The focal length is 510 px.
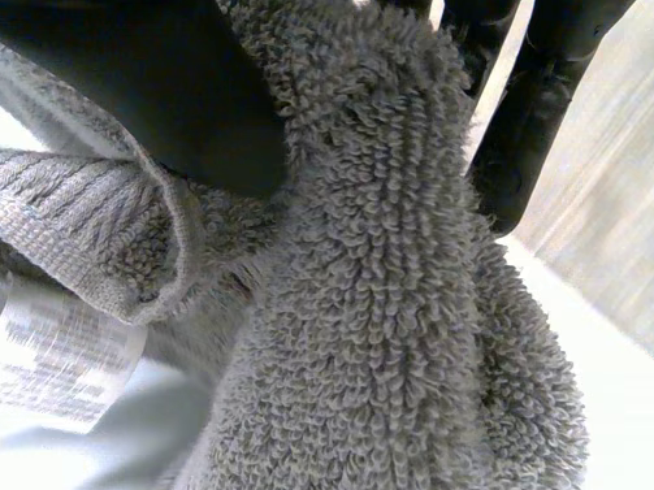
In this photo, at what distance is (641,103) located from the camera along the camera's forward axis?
0.552 meters

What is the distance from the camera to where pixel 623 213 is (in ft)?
1.965

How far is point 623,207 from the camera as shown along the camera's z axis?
597mm

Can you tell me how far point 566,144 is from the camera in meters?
0.601

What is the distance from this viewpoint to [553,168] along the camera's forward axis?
61.7cm
